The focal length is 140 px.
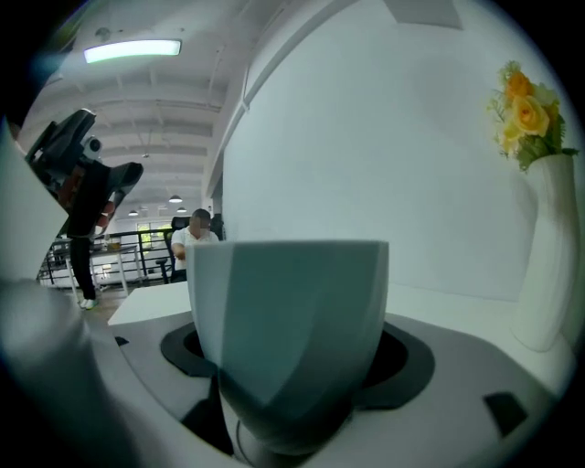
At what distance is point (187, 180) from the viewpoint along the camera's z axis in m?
4.551

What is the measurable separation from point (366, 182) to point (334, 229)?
179 millimetres

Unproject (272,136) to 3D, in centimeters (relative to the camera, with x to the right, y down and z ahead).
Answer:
(-11.9, -57.9, 70.3)

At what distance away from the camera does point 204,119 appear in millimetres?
2313

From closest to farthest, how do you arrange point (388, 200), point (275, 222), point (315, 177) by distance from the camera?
point (388, 200) < point (315, 177) < point (275, 222)

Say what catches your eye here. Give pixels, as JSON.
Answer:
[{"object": "cup", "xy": [292, 312]}]

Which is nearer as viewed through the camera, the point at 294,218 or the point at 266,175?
the point at 294,218

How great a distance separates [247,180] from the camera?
41.01 inches

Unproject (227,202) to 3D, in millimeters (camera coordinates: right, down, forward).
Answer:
(-844, -423, 1644)

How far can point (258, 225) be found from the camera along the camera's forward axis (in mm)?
922

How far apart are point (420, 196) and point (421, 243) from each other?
0.107 meters

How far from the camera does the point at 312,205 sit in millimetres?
518

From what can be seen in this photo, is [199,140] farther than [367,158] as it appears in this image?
Yes

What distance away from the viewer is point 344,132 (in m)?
0.373

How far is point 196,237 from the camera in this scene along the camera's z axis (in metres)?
1.102

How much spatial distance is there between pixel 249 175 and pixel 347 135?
2.752 feet

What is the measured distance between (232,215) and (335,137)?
4.387 ft

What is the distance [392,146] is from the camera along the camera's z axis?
272 millimetres
